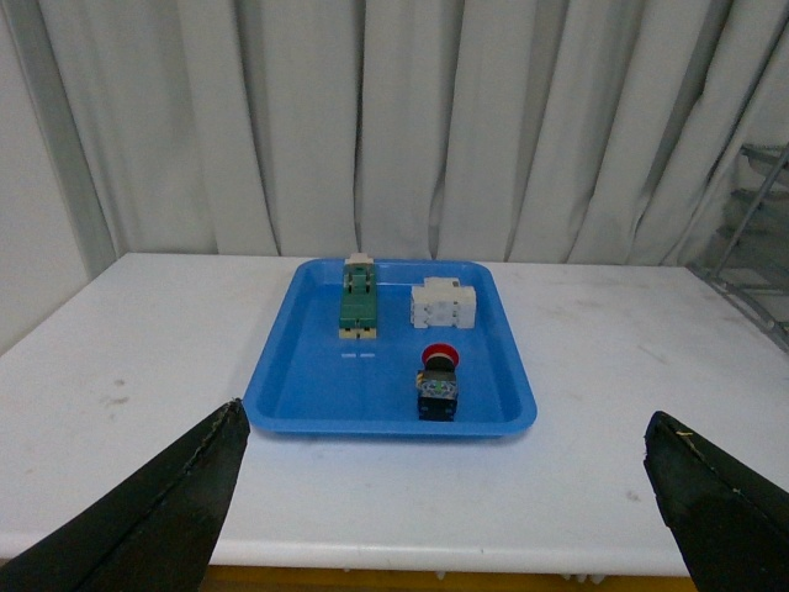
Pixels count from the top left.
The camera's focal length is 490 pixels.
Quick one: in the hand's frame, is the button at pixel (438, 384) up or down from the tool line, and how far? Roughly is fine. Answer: The up/down move of the end effector in its own frame that lines it up with the button at pixel (438, 384) is 23 cm down.
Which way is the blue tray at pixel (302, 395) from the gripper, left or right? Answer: I'd say left.
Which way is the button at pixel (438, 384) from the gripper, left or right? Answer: I'd say right.
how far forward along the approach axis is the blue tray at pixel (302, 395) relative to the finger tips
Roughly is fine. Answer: Approx. 30 cm.
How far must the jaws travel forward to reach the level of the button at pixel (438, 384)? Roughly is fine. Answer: 28 cm along the approach axis.
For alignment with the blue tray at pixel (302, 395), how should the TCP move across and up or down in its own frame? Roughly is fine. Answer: It's 10 cm left and 26 cm down in the gripper's frame.
